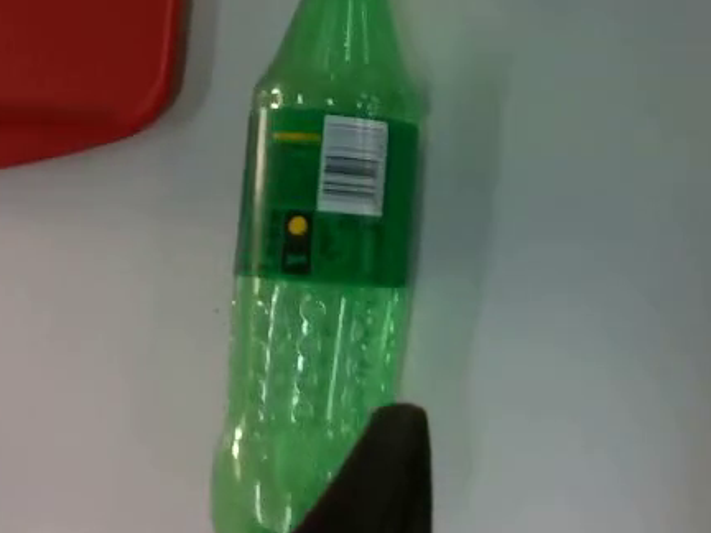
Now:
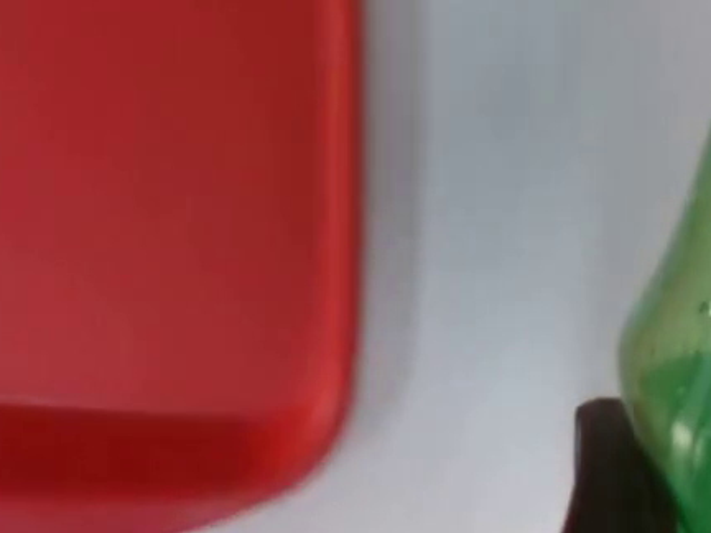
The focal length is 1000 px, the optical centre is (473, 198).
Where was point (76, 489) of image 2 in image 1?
[27, 154]
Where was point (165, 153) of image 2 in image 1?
out of view
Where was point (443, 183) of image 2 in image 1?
[227, 4]
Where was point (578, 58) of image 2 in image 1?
out of view
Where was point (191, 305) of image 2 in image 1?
[94, 66]
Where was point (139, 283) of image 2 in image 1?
[68, 55]
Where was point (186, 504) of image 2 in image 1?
[83, 160]
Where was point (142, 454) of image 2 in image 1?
[62, 139]
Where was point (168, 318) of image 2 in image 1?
[82, 73]
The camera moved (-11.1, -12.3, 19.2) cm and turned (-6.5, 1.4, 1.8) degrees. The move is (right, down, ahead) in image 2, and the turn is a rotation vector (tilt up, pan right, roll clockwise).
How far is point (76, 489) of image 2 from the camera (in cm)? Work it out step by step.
Match in image 1: (27, 154)
Lens distortion: small
Without the rotation = (27, 154) rotated by (6.5, -1.4, -1.8) degrees = (-11, 53)
Shift in y = 53 - 489 = -436 px
Pixels from centre = 53 - 198 = -145 px
Depth = (focal length · move down - pixels from centre · move ahead) / shift = (1000 · (-12.3) - (-145) · 19.2) / (-436) = (-12300 - (-2784)) / (-436) = -9516 / (-436) = 21.8 cm
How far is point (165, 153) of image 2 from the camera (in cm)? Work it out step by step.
Match in image 1: out of view, so can't triangulate
Depth ≈ 22.2 cm
